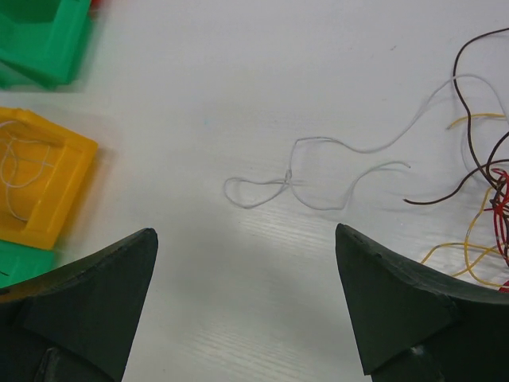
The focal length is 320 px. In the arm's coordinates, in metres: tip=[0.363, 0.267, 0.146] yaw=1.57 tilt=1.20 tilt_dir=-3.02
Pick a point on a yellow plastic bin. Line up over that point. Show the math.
Yellow plastic bin: pixel (46, 158)
Going straight down, the gripper lands at: (296, 258)
Offset right in the picture ~ -0.298 m
Offset up in the picture ~ 0.130 m
Picture right, in the arm's axes = (cos(yaw), sin(yaw)) = (cos(1.57), sin(1.57)) = (0.001, 1.000)
Picture up, in the arm's axes = (-sin(yaw), cos(yaw)) = (-1.000, 0.001)
Move = offset right * picture right + offset up * picture up = -0.298 * (0.001, 1.000) + 0.130 * (-1.000, 0.001) = (-0.130, -0.298) m
New position = tip + move = (0.363, 0.267) + (-0.130, -0.298) = (0.233, -0.031) m
Distance to move = sqrt((-0.130)**2 + (-0.298)**2) = 0.325 m
Lined up to begin with (within 0.02 m)? 0.325 >= 0.02, so no
